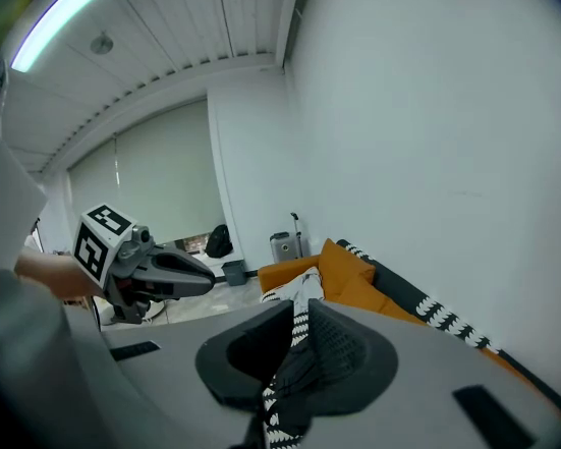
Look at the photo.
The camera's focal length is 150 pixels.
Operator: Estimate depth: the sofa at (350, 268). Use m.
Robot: About 0.702m.
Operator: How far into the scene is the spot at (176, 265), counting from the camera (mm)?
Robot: About 225mm.
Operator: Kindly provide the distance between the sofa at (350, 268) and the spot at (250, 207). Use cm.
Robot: About 157.2cm.
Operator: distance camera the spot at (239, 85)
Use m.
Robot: About 1.664m.
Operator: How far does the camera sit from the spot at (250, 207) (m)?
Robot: About 2.017m.
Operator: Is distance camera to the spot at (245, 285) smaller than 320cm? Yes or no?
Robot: Yes.
